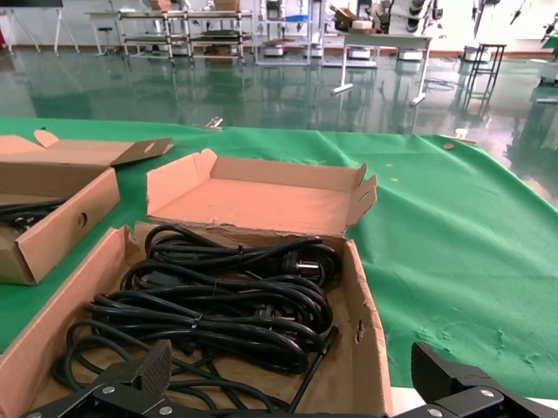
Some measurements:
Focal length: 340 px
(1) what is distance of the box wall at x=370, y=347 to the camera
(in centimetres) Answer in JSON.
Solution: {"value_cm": 23.4}
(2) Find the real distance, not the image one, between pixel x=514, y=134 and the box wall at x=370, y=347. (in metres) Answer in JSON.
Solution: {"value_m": 2.905}
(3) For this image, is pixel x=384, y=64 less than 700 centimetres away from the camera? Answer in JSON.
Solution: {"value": true}
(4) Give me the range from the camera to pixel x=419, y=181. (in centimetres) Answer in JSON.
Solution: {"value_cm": 52.5}
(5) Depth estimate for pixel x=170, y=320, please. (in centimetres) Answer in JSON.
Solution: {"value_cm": 27.3}
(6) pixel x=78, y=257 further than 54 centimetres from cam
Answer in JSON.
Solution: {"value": false}
